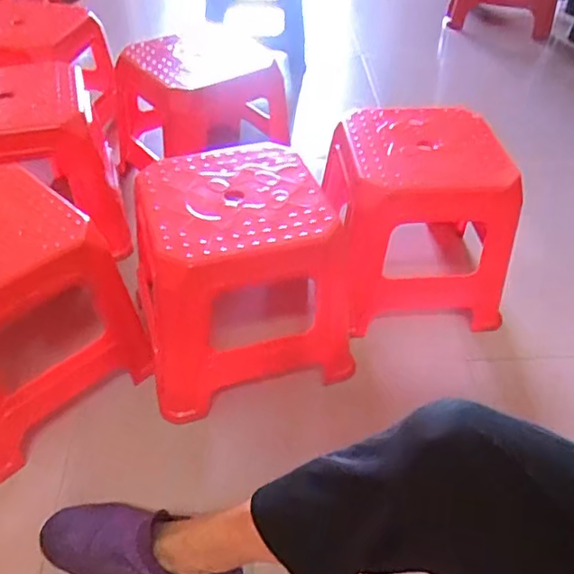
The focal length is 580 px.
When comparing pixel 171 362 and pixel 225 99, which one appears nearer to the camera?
pixel 171 362

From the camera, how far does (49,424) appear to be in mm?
811

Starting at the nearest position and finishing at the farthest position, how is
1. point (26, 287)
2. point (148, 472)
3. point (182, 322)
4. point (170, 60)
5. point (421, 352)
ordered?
point (26, 287)
point (182, 322)
point (148, 472)
point (421, 352)
point (170, 60)

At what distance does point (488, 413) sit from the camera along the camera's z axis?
37.3 cm

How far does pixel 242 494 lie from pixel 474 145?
0.652m

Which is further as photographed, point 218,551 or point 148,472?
point 148,472

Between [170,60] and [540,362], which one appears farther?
[170,60]

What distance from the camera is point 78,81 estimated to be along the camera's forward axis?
102.5 centimetres

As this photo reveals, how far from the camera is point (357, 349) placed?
3.127ft

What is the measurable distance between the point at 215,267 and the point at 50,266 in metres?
0.196

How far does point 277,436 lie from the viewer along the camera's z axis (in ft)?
3.048

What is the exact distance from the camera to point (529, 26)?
6.677 feet

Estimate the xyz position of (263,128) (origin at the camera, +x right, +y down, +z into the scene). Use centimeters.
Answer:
(-5.1, -35.1, 128.7)

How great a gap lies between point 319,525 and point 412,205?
505 millimetres

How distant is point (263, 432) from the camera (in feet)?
3.035

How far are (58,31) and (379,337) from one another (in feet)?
3.133

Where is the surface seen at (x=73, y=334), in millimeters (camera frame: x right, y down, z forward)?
(-371, 82, 1009)

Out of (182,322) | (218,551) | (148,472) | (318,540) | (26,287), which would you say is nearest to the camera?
(318,540)

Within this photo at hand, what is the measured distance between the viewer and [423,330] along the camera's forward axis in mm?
981

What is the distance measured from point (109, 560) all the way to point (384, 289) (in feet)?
1.751

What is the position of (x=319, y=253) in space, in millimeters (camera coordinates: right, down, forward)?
(41, -44, 747)

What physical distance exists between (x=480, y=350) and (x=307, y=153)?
1.239 metres

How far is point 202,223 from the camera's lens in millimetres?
743
